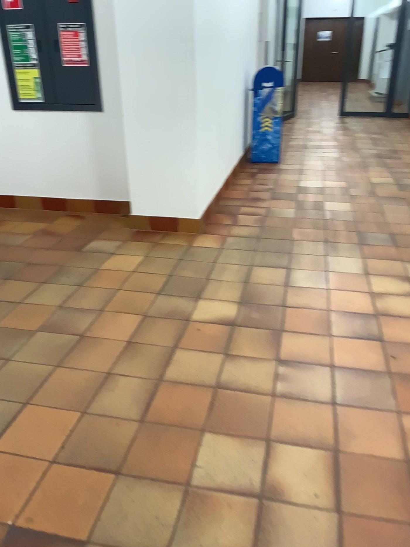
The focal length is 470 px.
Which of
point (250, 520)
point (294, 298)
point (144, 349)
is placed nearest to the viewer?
point (250, 520)

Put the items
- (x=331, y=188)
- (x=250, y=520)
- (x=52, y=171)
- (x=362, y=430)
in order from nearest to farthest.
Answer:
(x=250, y=520)
(x=362, y=430)
(x=52, y=171)
(x=331, y=188)

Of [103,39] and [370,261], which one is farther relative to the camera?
[103,39]

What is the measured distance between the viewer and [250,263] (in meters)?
3.16

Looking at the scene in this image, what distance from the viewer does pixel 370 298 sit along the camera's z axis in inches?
107

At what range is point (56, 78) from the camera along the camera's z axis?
12.2ft

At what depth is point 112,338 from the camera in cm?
238

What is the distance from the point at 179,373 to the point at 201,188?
6.06 ft

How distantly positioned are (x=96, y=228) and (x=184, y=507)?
106 inches

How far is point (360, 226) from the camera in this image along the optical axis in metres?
3.78

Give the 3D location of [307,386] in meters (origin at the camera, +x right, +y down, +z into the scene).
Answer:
(0.44, 0.49, 2.04)

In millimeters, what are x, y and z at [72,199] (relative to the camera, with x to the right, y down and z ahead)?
(-1183, -658, 4167)

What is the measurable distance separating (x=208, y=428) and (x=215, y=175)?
2680 mm

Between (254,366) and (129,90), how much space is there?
224 centimetres

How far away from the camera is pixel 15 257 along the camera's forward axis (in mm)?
3338

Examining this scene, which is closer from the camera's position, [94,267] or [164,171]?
[94,267]

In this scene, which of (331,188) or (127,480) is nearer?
(127,480)

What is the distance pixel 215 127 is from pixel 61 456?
283cm

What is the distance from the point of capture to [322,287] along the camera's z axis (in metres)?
2.84

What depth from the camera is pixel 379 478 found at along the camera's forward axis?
1.60m

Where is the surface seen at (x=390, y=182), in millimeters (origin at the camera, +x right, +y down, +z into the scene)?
(1966, -966, 4937)

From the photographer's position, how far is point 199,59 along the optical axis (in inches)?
125

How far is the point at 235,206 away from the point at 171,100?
1.27m
